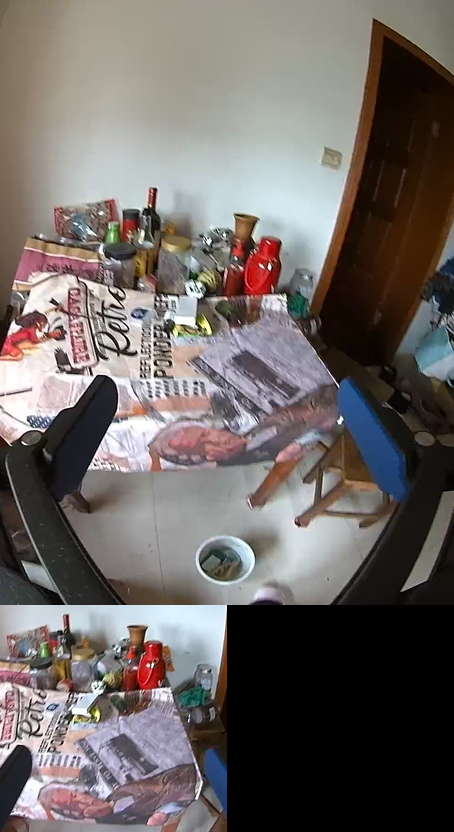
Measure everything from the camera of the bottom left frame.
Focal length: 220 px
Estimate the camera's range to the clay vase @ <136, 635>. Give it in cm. 81.0 centimetres
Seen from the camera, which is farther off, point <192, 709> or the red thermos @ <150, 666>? Point <192, 709>
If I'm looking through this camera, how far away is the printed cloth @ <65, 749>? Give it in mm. 609 millimetres
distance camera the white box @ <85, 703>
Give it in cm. 73.9 centimetres
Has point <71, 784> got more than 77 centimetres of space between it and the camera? Nope
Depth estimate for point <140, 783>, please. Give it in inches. 19.9 inches
